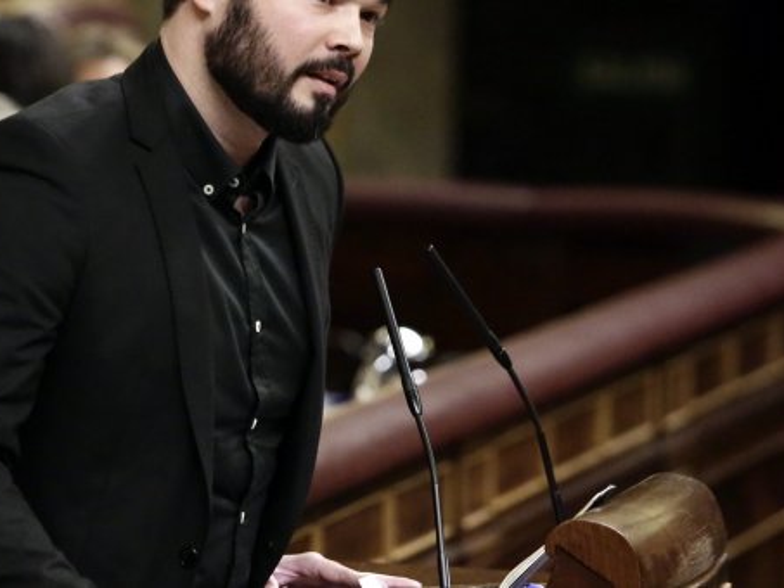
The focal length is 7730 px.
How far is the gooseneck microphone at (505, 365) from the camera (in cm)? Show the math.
Opposite edges: (434, 245), (565, 518)
Physical size across the line of sight ≈ 32.3 cm
Size in pixels = √((565 − 434)² + (518 − 245)²) = 303 px
Depth = focal length × physical size / size in pixels = 7730 × 32.3 / 303 = 824.0 cm
